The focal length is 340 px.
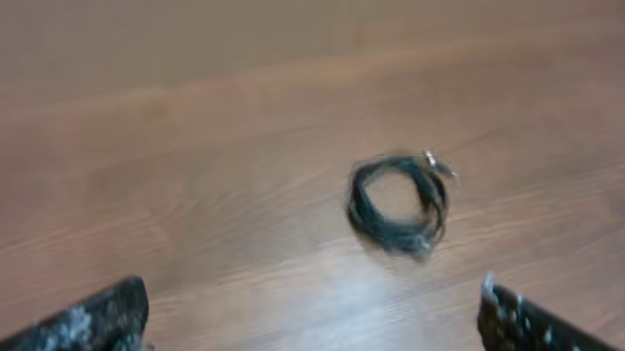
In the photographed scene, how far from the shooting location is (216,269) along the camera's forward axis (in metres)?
0.39

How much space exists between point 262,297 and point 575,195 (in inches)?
17.45

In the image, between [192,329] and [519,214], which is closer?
[192,329]

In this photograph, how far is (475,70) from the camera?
24.66 inches

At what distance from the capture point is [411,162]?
48.5cm

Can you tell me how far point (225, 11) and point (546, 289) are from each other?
0.58 metres

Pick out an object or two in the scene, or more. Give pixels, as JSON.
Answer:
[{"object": "cables", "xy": [397, 202]}]

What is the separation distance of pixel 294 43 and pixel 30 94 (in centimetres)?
43.0

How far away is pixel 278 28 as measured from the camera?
0.58 m

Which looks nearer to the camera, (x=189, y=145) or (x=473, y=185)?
(x=473, y=185)

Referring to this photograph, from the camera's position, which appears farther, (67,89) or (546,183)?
(67,89)

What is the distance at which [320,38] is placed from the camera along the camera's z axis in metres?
0.62

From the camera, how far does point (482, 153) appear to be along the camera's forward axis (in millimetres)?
505

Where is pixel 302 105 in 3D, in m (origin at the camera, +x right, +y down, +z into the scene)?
(-0.016, -0.115, 0.560)

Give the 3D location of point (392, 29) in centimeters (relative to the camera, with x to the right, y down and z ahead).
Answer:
(15.3, -27.8, 64.7)

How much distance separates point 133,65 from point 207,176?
244 mm

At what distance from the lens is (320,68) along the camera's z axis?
2.031 feet

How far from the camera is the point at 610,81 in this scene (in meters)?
0.62
